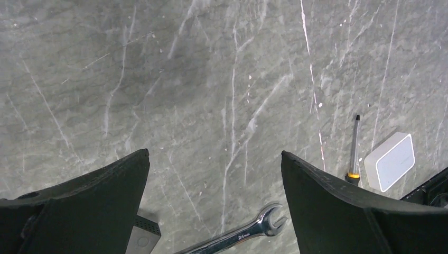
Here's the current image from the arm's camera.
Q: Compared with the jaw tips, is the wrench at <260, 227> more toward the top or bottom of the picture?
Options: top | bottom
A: bottom
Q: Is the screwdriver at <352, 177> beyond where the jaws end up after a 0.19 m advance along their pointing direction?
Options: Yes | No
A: No
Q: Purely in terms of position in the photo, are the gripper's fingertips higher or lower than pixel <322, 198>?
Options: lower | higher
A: higher
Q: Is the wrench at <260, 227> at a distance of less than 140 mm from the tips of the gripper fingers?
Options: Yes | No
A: No
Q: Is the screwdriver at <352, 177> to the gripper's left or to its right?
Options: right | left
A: right
